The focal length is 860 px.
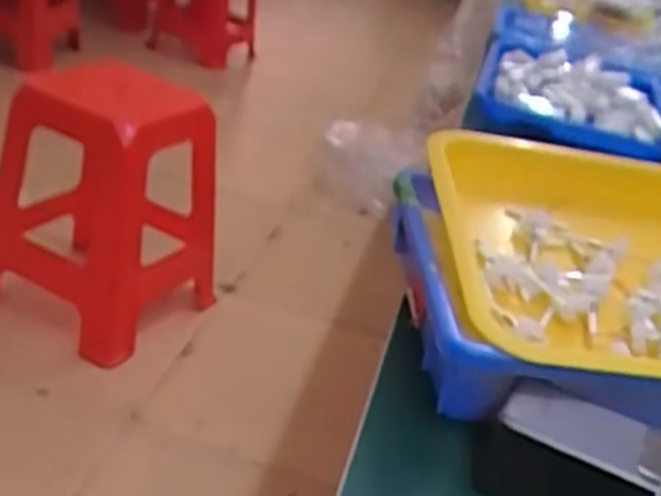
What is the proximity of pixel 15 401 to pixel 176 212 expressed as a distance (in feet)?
1.691

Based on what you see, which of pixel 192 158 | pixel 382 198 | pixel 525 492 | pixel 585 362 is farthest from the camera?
pixel 382 198

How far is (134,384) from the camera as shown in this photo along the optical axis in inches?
62.52

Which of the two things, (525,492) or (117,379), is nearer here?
(525,492)

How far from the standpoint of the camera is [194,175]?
1.740m

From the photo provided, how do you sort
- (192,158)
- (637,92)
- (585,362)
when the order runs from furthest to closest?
1. (192,158)
2. (637,92)
3. (585,362)

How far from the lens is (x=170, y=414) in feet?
4.947

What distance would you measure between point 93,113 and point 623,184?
1.058m

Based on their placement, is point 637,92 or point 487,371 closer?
point 487,371

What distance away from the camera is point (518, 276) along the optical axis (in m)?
0.557

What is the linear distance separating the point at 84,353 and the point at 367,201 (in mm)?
1076

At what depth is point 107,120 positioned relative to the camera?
1.517 meters

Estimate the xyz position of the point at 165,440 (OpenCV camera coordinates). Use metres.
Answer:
(-0.279, 0.325, 1.463)

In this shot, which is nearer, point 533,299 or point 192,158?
point 533,299

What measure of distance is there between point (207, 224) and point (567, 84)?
3.040 ft

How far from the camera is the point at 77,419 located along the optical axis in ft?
5.033

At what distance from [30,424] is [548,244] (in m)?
1.218

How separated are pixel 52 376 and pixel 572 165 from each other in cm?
118.3

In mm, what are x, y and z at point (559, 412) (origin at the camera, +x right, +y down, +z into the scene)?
(123, 88, 457)

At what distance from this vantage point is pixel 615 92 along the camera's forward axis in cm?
110.5

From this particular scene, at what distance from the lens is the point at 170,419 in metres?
1.501

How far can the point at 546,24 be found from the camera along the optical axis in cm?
146.4

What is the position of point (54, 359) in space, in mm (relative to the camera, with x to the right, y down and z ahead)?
(-509, 206, 1606)
